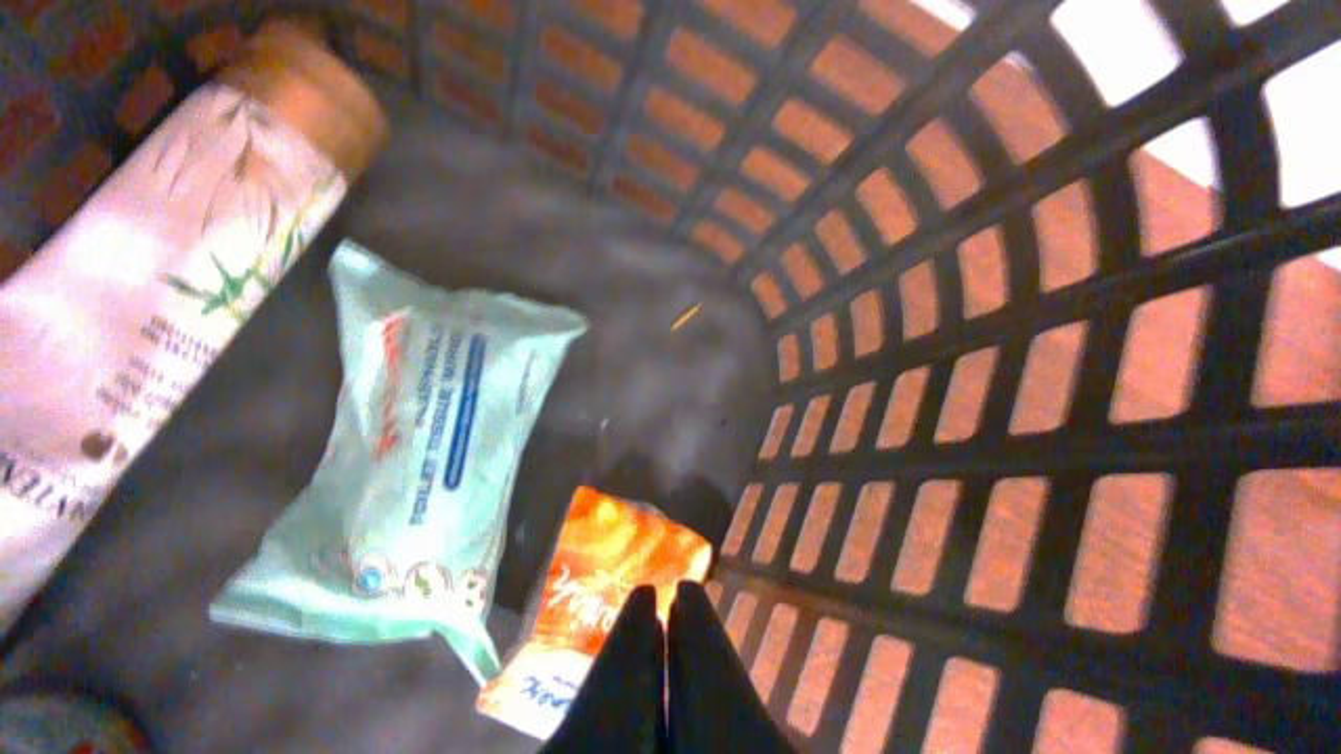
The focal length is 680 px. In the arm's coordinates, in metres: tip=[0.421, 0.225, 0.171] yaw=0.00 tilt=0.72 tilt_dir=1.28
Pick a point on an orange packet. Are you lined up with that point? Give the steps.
Orange packet: at (625, 547)
Going straight down, the gripper lands at: (571, 572)
Error right in the picture ≈ 0.017 m
Error up in the picture ≈ 0.008 m
Picture right, in the arm's axes = (cos(yaw), sin(yaw)) = (cos(0.00), sin(0.00)) = (1.000, 0.000)
Picture up, in the arm's axes = (-sin(yaw), cos(yaw)) = (0.000, 1.000)
Move = error right × picture right + error up × picture up = 0.017 × (1.000, 0.000) + 0.008 × (0.000, 1.000) = (0.017, 0.008) m
New position = tip + move = (0.421, 0.225) + (0.017, 0.008) = (0.438, 0.233) m
Length of the move = √(0.017² + 0.008²) = 0.019 m
Lined up (within 0.02 m)? 0.019 < 0.02, so yes
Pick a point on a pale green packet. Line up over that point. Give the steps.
Pale green packet: at (369, 568)
Going straight down, the gripper lands at: (571, 572)
Error right in the picture ≈ -0.058 m
Error up in the picture ≈ 0.002 m
Picture right, in the arm's axes = (cos(yaw), sin(yaw)) = (cos(0.00), sin(0.00)) = (1.000, 0.000)
Picture up, in the arm's axes = (-sin(yaw), cos(yaw)) = (0.000, 1.000)
Move = error right × picture right + error up × picture up = -0.058 × (1.000, 0.000) + 0.002 × (0.000, 1.000) = (-0.058, 0.002) m
New position = tip + move = (0.421, 0.225) + (-0.058, 0.002) = (0.363, 0.227) m
Length of the move = √((-0.058)² + 0.002²) = 0.058 m
Lined up before the move (within 0.02 m)? 0.058 ≥ 0.02, so no
